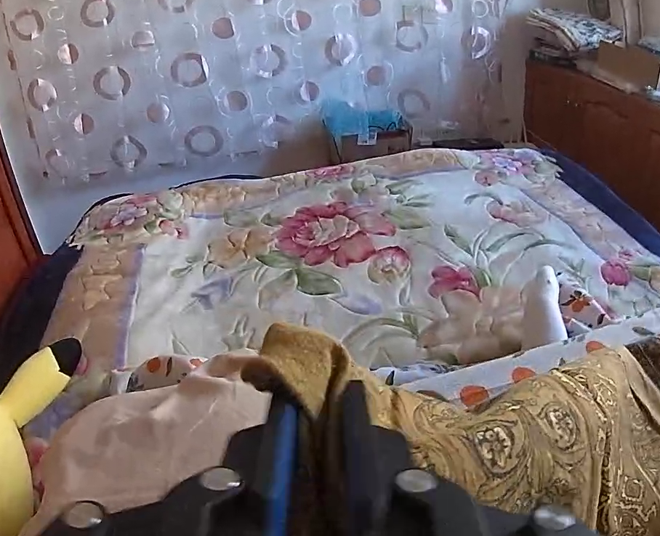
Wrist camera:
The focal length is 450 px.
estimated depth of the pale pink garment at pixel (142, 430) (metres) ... 0.21
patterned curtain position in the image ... (243, 16)
